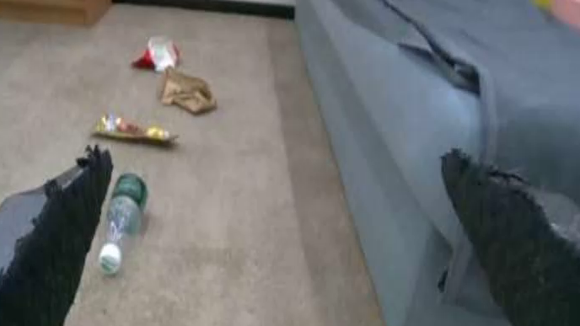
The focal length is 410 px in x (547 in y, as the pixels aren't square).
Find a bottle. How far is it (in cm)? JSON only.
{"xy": [128, 197], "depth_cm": 69.4}
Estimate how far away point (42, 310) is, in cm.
7.8
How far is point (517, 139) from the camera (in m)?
0.388
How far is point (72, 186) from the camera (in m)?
0.092
